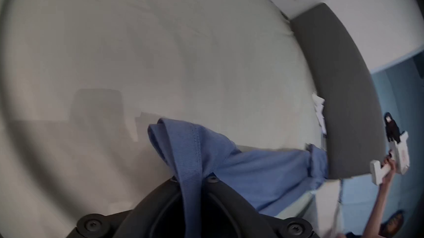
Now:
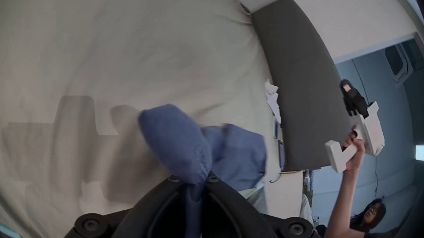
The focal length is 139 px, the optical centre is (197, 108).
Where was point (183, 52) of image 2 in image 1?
[271, 86]
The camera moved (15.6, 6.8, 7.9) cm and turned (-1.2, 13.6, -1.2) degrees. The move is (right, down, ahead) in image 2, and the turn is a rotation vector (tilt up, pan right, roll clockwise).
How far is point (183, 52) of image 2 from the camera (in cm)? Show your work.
Match in image 1: (271, 86)
Lens distortion: too large to triangulate
Estimated depth ≈ 31.7 cm
